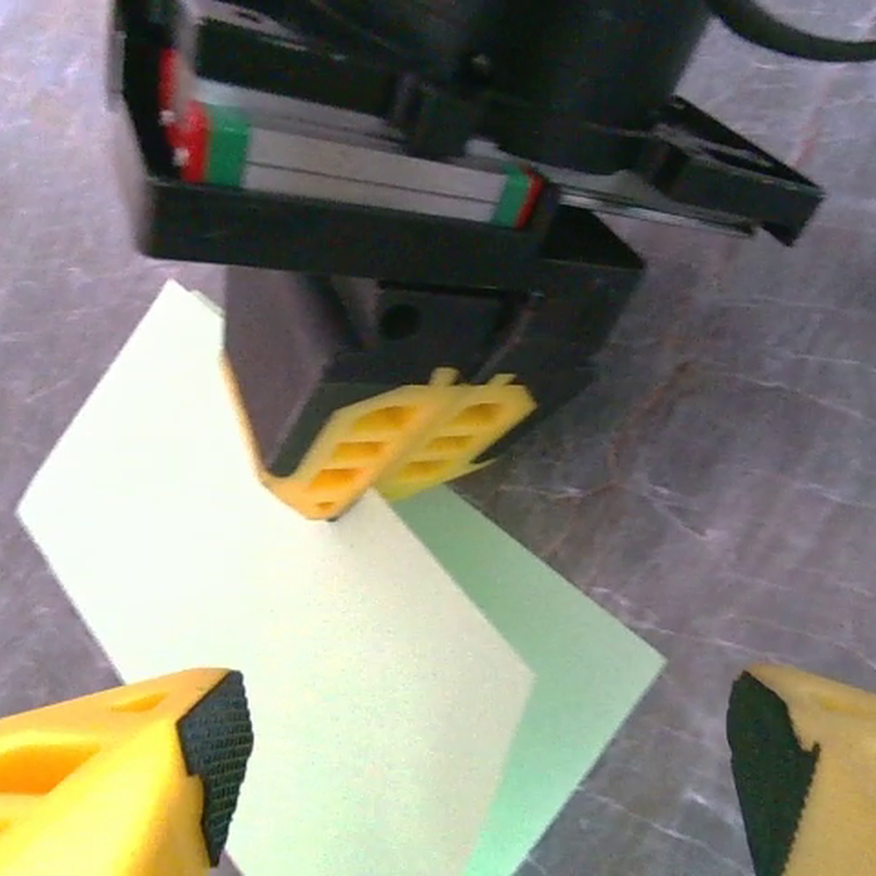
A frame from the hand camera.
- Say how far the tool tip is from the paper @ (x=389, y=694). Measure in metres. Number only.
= 0.07
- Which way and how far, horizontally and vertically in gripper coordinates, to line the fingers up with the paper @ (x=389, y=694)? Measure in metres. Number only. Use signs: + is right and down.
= -0.02, 0.05
